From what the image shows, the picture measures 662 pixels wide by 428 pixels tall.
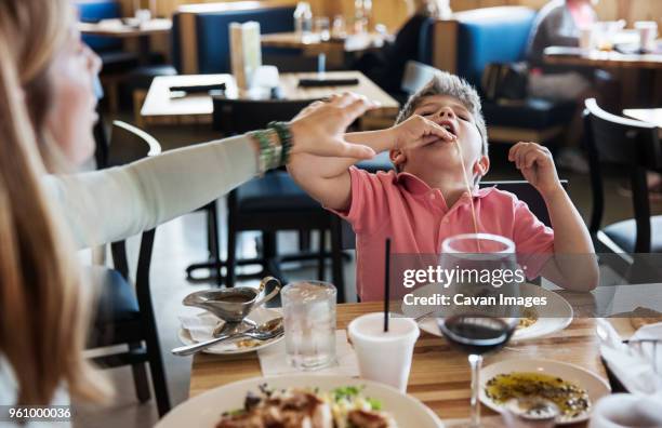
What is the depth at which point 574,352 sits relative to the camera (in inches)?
49.1

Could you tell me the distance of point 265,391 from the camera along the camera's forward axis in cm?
103

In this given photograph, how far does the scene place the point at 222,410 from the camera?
3.42 ft

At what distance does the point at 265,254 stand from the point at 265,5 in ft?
13.5

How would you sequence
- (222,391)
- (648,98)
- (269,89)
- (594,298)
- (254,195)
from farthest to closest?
(648,98) → (269,89) → (254,195) → (594,298) → (222,391)

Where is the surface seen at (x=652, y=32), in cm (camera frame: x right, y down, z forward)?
(204, -115, 512)

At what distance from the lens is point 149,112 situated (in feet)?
10.2

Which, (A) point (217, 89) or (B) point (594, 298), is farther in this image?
(A) point (217, 89)

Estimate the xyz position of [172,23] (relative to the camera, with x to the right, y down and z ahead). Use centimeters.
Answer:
(-129, -156, 660)

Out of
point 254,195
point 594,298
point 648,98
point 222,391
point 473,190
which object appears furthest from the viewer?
point 648,98

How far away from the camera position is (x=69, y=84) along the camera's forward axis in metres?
0.93

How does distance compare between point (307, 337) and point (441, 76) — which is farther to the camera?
point (441, 76)

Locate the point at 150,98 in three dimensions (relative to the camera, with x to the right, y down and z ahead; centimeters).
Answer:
(-77, -49, 344)

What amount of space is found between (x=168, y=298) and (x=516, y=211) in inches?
83.7

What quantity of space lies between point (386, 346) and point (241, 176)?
39 cm

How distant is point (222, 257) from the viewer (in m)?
4.05

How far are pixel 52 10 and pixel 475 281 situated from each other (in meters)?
0.61

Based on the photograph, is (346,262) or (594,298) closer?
(594,298)

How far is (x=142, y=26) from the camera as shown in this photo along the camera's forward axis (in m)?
7.16

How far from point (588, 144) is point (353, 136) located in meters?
1.46

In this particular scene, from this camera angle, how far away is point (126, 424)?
8.34 ft

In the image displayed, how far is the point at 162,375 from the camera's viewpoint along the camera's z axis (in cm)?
232

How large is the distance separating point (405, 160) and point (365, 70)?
4386 mm
